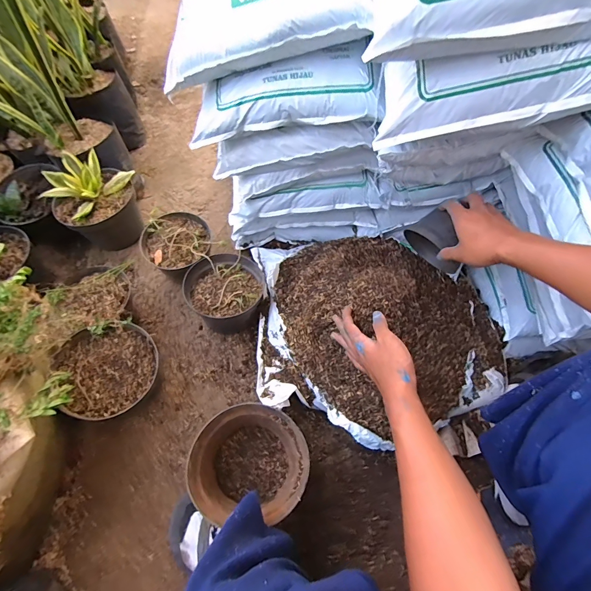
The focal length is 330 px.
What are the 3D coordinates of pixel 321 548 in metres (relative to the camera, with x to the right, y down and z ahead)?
(0.042, 0.415, 0.547)

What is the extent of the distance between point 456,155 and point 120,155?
749 millimetres

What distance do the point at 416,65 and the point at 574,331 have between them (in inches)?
17.18

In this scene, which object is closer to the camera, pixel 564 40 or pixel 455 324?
pixel 564 40

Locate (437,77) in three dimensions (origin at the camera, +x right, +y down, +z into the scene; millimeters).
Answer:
(168, -257, 394)

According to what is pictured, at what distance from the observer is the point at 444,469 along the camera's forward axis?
1.134 feet

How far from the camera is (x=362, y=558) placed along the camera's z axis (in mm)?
553

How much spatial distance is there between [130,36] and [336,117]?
128.3 cm

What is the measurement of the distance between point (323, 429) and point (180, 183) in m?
0.727

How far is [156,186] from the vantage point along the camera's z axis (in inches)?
35.80

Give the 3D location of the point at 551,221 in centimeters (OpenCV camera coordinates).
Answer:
(37.7, -11.0, 49.2)

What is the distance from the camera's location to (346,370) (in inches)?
22.56

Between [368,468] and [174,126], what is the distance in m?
1.055

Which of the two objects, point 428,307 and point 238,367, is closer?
point 428,307

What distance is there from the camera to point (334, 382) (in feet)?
1.894

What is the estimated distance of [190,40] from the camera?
47.7cm

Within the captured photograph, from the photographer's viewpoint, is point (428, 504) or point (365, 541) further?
point (365, 541)

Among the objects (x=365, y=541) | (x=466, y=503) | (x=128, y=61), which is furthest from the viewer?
(x=128, y=61)

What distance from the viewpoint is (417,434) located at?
0.382 m

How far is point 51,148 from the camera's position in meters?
0.732

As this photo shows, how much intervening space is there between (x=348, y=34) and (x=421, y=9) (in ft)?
0.490

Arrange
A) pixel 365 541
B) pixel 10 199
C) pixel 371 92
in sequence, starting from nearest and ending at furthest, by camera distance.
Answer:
pixel 371 92 → pixel 365 541 → pixel 10 199

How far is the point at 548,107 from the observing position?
0.397m
